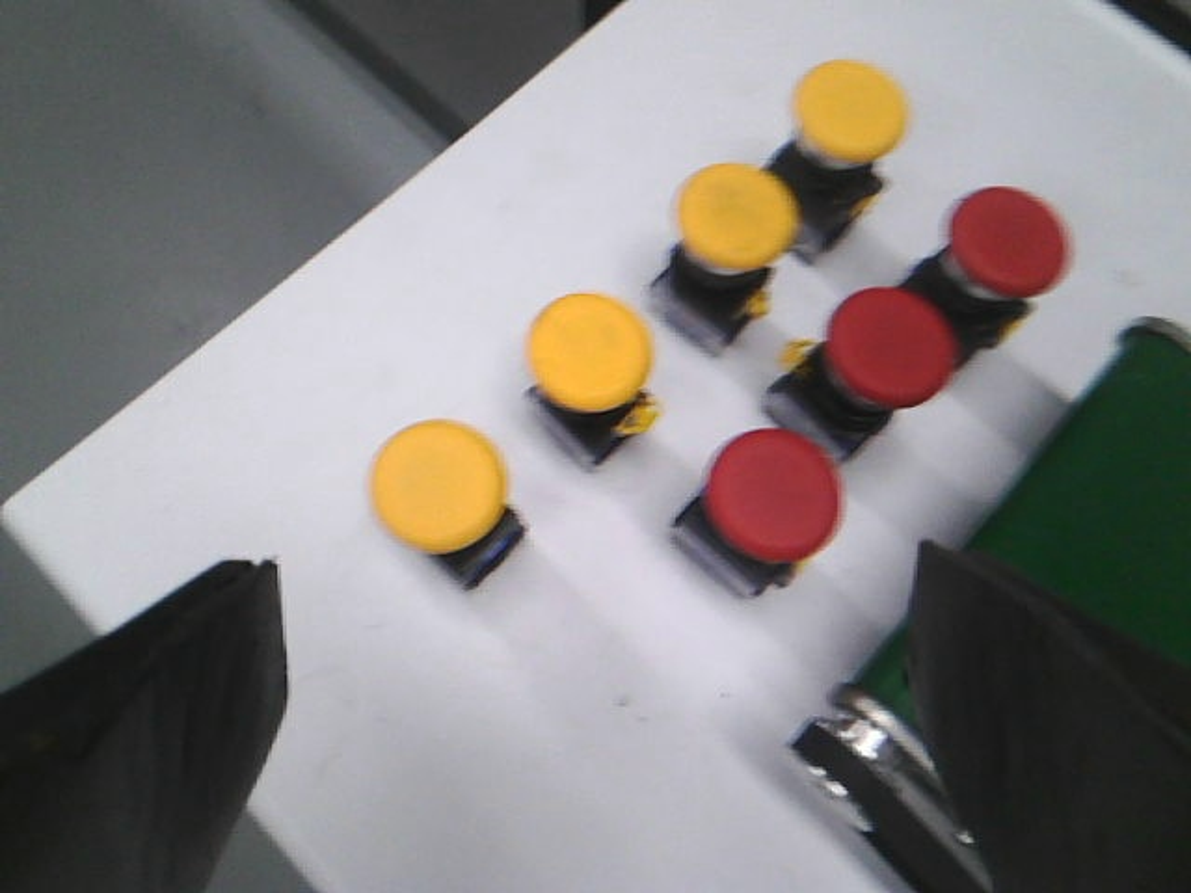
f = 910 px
Operator: Estimate how far from the lens the yellow button at [440, 482] is.
Robot: Around 9.9 in
Operator: Estimate how far from the lens the red button at [771, 497] is.
Robot: Around 9.9 in
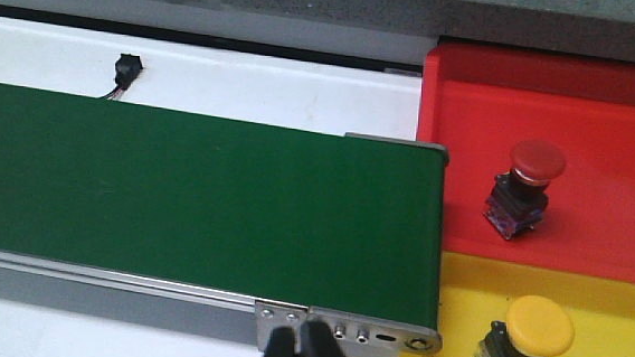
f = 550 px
Operator: Estimate how far from the lens the yellow button at [540, 328] is.
Robot: Around 12.5 in
Operator: Estimate how far from the lens the red tray is.
Robot: Around 21.6 in
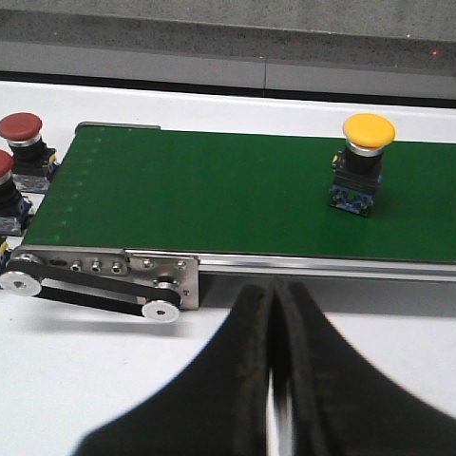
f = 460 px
Operator: Estimate how far from the lens the red button at [20, 125] is.
Robot: Around 16.7 in
Operator: Estimate how far from the lens the yellow button at [367, 130] is.
Robot: Around 13.1 in
